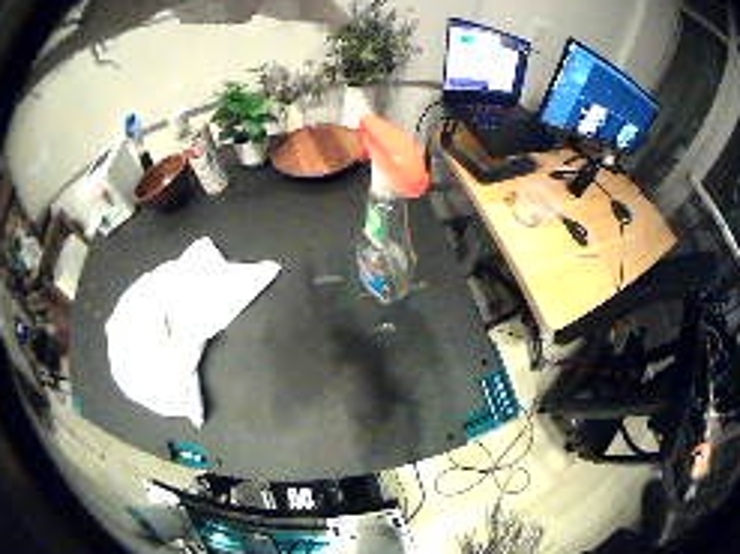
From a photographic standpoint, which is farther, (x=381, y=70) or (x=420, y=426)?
(x=381, y=70)

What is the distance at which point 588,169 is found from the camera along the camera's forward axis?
0.469m

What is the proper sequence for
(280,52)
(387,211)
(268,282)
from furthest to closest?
(280,52) > (268,282) > (387,211)

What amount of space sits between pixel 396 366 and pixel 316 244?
275 mm

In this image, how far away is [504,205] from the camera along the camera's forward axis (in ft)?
1.692

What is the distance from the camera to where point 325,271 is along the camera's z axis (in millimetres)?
421

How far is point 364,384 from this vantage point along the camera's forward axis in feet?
1.089

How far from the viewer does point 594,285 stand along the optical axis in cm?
40.0

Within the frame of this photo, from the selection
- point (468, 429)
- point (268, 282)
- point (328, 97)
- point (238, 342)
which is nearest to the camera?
point (468, 429)

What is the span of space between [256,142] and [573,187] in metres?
0.989

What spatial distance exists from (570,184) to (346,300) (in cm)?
83.2

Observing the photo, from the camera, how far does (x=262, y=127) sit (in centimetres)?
43.2

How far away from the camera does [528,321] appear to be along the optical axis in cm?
105.4

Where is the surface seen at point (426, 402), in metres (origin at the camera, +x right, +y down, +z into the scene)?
(0.081, 0.195, 0.317)

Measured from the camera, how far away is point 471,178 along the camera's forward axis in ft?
1.850

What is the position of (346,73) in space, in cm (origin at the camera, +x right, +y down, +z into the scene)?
(-8.4, -53.3, 45.1)

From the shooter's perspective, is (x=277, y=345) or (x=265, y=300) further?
(x=265, y=300)

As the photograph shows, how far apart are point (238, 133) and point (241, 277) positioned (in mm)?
404

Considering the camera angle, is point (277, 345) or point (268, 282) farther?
point (268, 282)

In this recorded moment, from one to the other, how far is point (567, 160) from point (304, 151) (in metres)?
1.052

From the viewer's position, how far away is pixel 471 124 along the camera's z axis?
45.3 centimetres

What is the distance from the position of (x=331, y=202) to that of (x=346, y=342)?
31.5cm

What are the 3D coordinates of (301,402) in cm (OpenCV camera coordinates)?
(-10.7, 19.1, 31.9)
